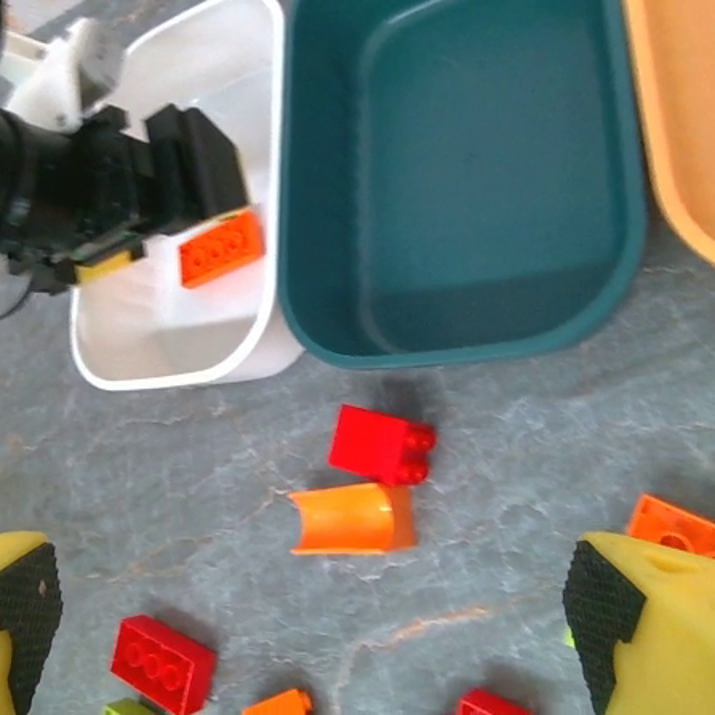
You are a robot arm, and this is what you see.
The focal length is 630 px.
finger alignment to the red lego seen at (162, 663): Left: 9 cm, down: 26 cm
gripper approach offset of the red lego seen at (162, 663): 17 cm
